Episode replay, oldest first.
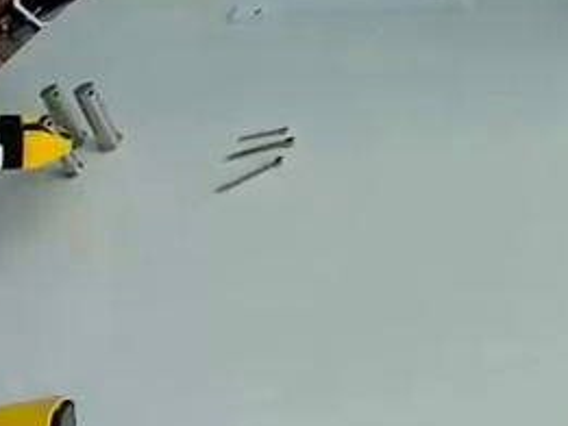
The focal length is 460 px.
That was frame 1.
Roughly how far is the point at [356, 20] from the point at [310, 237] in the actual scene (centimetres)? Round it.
31
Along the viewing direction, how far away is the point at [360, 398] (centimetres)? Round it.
21
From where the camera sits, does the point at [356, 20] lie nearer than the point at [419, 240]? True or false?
False.
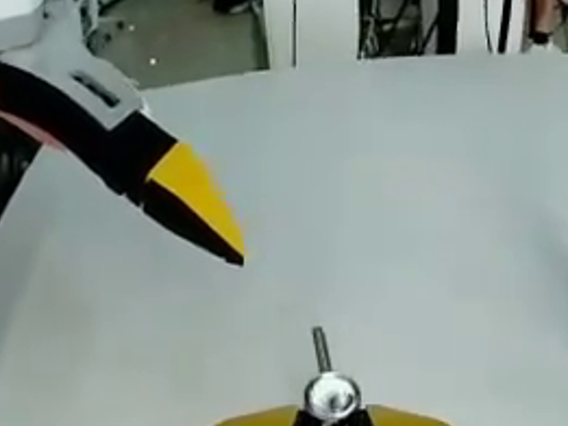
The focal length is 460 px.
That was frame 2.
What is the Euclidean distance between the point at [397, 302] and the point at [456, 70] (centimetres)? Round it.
29
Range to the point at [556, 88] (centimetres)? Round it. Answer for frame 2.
37
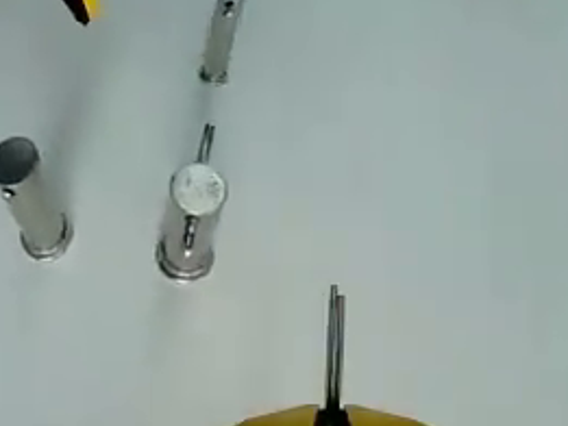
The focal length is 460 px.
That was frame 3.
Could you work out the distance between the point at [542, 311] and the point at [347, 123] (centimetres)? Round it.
17
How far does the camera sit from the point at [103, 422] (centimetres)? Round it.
16
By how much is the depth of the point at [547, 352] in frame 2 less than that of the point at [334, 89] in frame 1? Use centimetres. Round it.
22
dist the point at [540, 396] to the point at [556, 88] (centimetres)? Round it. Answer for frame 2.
32
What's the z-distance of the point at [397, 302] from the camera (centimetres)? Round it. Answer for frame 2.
20
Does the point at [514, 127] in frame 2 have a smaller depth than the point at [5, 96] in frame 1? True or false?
True.
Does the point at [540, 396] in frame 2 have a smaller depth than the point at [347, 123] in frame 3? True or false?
True.
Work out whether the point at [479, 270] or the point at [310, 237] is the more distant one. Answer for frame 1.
point at [310, 237]
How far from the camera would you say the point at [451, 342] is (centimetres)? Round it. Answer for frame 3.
22
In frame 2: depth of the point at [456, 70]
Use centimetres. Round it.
40
